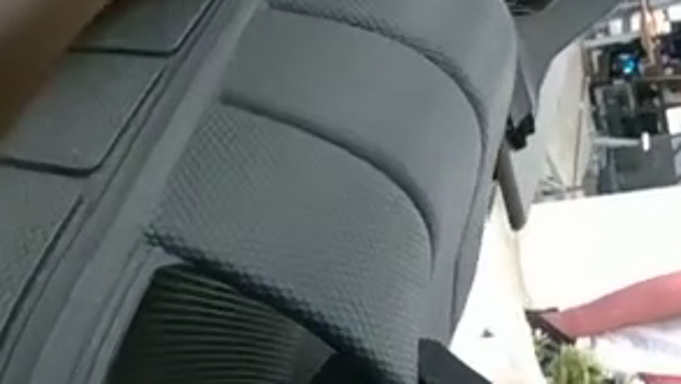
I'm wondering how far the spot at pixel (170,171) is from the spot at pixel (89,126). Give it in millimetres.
14 mm
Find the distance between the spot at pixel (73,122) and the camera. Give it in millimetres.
98 mm
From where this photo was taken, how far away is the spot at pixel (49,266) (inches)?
3.4 in
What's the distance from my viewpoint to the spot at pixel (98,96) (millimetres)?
101 mm
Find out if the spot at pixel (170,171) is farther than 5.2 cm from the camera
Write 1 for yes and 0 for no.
1
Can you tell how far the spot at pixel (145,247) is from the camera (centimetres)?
8.8 cm
